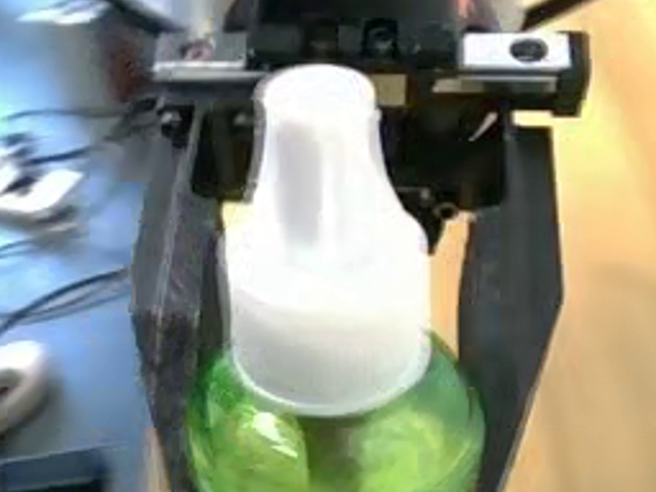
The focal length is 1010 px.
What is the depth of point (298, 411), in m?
0.129
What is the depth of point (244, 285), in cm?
12.2
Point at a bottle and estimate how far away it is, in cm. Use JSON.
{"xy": [336, 418], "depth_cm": 12.9}
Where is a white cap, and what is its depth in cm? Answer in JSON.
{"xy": [324, 257], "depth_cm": 11.7}
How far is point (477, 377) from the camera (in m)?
0.160
